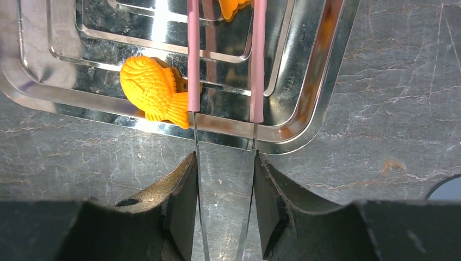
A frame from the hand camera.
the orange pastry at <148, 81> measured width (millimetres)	33
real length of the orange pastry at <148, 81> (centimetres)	6
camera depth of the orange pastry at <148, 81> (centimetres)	16
